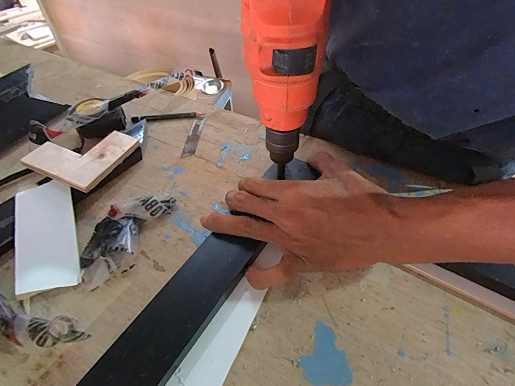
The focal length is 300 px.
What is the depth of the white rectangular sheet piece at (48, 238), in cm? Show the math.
Edge pixels: (37, 186), (48, 290)
Actual size ≈ 10.3 cm
Size in pixels = √((48 − 37)² + (290 − 186)²) = 105 px
Distance = focal length × actual size / size in pixels = 300 × 10.3 / 105 = 29.4 cm
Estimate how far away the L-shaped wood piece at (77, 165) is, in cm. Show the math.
Edge pixels: (21, 162), (139, 143)
Actual size ≈ 14.1 cm
Size in pixels = √((139 − 21)² + (162 − 143)²) = 120 px
Distance = focal length × actual size / size in pixels = 300 × 14.1 / 120 = 35.2 cm
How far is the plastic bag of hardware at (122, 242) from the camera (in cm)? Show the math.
Edge pixels: (154, 195), (85, 290)
Actual size ≈ 11.7 cm
Size in pixels = √((154 − 85)² + (290 − 195)²) = 117 px
Distance = focal length × actual size / size in pixels = 300 × 11.7 / 117 = 30.0 cm
